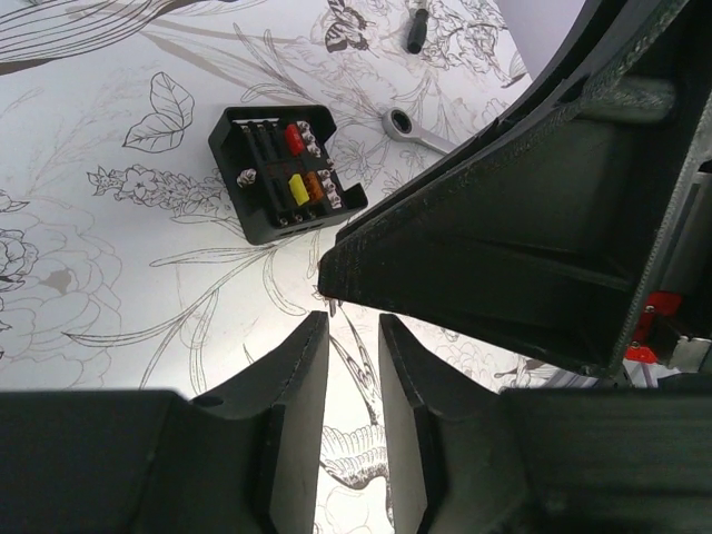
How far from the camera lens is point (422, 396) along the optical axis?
3.01 inches

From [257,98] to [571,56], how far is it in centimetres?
26.3

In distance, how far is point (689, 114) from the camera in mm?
86

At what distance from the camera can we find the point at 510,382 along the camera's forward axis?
0.410 meters

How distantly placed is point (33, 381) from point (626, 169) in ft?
0.825

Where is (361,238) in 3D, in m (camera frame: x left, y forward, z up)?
(-0.001, 0.119, 0.008)

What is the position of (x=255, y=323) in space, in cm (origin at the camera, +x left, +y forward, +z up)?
(6.5, 27.9, -3.5)

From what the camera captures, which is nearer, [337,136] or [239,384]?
[239,384]

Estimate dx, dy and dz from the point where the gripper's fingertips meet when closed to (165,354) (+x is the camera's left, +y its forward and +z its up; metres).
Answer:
(0.100, 0.092, -0.030)

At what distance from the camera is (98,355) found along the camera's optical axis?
223 millimetres

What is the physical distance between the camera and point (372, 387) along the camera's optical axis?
12.49 inches

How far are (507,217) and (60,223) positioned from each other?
9.07 inches

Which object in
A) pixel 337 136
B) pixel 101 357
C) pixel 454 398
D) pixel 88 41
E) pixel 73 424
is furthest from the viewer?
pixel 337 136

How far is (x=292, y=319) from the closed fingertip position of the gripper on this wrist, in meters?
0.151

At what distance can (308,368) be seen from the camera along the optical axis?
10.4cm

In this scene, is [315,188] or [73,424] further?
[315,188]

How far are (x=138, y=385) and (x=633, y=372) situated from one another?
483 mm

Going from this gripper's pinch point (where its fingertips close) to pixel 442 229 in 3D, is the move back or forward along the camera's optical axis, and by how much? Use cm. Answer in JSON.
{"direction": "back", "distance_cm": 3.7}

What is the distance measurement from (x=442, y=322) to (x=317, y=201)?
0.201 meters

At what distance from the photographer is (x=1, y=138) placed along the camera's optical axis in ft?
0.739

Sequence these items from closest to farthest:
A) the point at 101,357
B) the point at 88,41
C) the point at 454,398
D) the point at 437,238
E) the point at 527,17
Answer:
the point at 454,398 → the point at 437,238 → the point at 101,357 → the point at 88,41 → the point at 527,17

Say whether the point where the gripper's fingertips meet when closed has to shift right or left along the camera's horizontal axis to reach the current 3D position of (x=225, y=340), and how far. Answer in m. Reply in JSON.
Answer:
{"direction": "left", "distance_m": 0.073}

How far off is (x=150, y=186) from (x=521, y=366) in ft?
1.184

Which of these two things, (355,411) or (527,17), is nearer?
(355,411)

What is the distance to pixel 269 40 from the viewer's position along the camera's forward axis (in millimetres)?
358

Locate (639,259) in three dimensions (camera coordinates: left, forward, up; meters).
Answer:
(-0.064, 0.097, 0.002)

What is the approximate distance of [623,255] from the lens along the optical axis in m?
0.102
